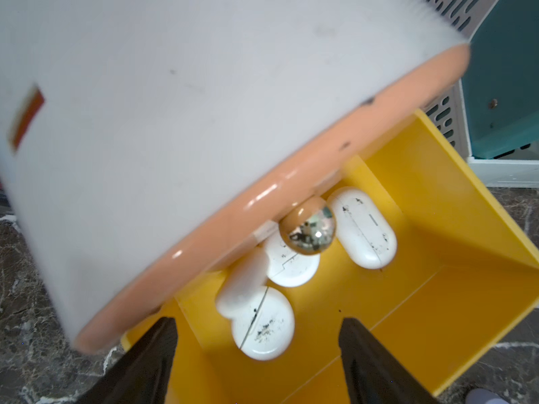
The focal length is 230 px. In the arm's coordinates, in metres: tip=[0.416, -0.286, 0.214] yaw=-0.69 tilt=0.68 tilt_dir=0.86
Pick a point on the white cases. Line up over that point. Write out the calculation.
White cases: pixel (363, 227)
Spot straight below the gripper: (255, 296)
Gap right in the picture ≈ 0.083 m
Gap up in the picture ≈ 0.048 m
Picture right, in the arm's axes = (cos(yaw), sin(yaw)) = (cos(-0.69), sin(-0.69)) = (0.771, -0.637)
Picture up, in the arm's axes = (-sin(yaw), cos(yaw)) = (0.637, 0.771)
Move = gap right * picture right + gap up * picture up = 0.083 * (0.771, -0.637) + 0.048 * (0.637, 0.771) = (0.095, -0.016) m
Target = tip + move = (0.416, -0.286) + (0.095, -0.016) = (0.511, -0.302) m
Length of the move = sqrt(0.095^2 + (-0.016)^2) = 0.096 m
Already lined up (within 0.02 m)? 0.096 >= 0.02, so no
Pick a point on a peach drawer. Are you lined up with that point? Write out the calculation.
Peach drawer: pixel (186, 251)
Spot straight below the gripper: (255, 296)
Gap right in the picture ≈ -0.018 m
Gap up in the picture ≈ 0.029 m
Picture right, in the arm's axes = (cos(yaw), sin(yaw)) = (cos(-0.69), sin(-0.69)) = (0.771, -0.637)
Picture up, in the arm's axes = (-sin(yaw), cos(yaw)) = (0.637, 0.771)
Move = gap right * picture right + gap up * picture up = -0.018 * (0.771, -0.637) + 0.029 * (0.637, 0.771) = (0.005, 0.034) m
Target = tip + move = (0.416, -0.286) + (0.005, 0.034) = (0.421, -0.252) m
Length of the move = sqrt(0.005^2 + 0.034^2) = 0.034 m
Lined up (within 0.02 m)? 0.034 >= 0.02, so no
